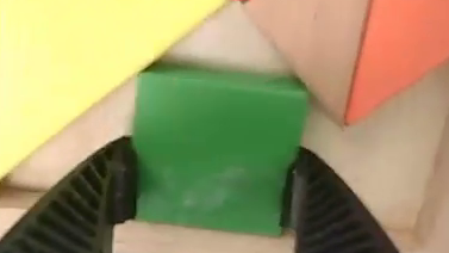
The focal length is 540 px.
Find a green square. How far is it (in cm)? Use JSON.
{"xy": [211, 142], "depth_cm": 13.0}
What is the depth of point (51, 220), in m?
0.10
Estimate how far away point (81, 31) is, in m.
0.13
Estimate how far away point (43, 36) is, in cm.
13.0
